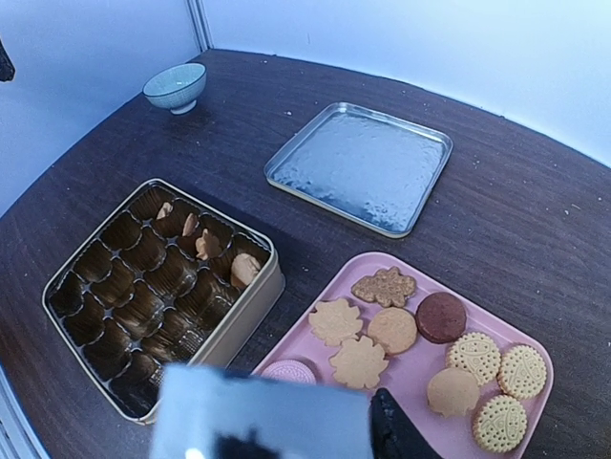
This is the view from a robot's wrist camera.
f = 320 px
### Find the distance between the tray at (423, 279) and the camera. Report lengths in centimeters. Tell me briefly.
In this image, the depth of the tray at (423, 279) is roughly 27.5 centimeters.

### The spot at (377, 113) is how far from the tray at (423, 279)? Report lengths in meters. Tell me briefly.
The 3D distance between the tray at (423, 279) and the spot at (377, 113) comes to 0.264 meters.

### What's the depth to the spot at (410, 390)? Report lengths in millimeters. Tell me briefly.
The camera is separated from the spot at (410, 390) by 225 millimeters.

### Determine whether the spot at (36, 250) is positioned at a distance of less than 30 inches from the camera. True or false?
True.

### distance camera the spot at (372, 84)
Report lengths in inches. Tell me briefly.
The z-distance from the camera to the spot at (372, 84) is 19.9 inches.

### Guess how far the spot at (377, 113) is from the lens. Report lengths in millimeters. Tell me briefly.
The range from the camera to the spot at (377, 113) is 437 millimeters.

